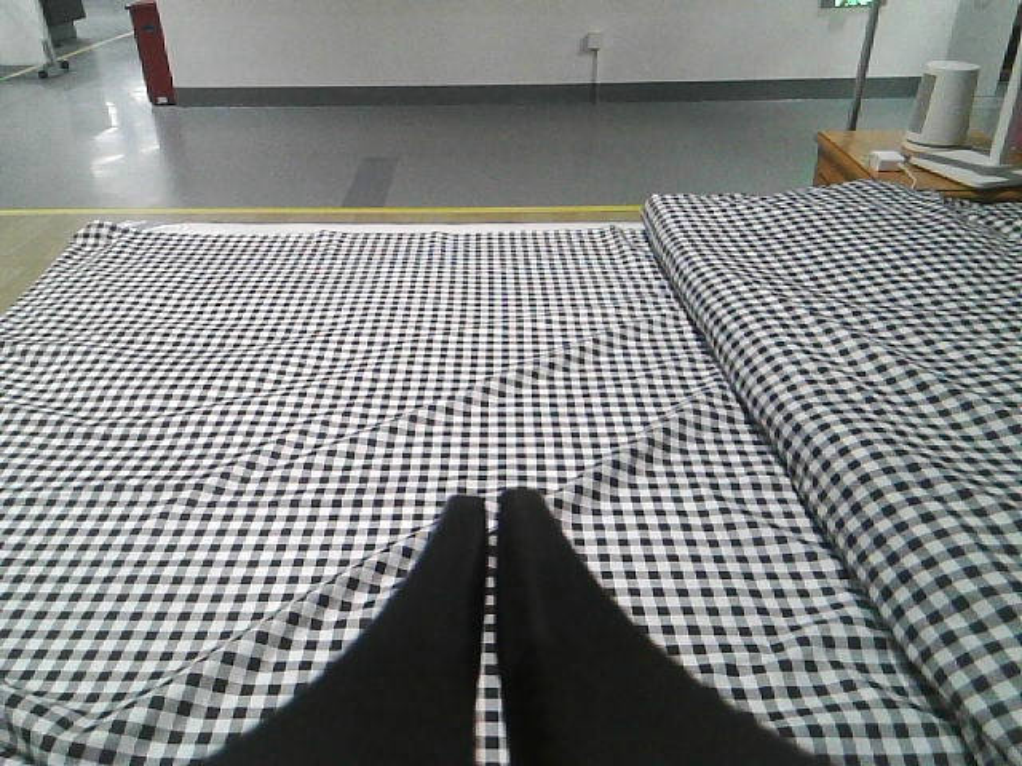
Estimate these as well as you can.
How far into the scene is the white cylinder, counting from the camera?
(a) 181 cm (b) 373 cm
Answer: a
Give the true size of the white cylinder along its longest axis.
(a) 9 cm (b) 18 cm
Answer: b
